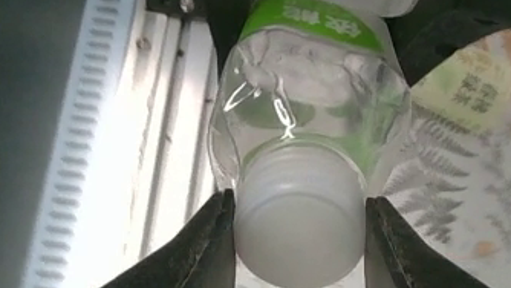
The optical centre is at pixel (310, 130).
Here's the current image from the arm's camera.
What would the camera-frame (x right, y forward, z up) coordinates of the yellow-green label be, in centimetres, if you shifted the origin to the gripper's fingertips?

13.2, 32.3, 5.3

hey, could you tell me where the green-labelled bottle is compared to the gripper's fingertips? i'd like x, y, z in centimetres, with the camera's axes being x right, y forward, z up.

0.1, 1.6, 2.9

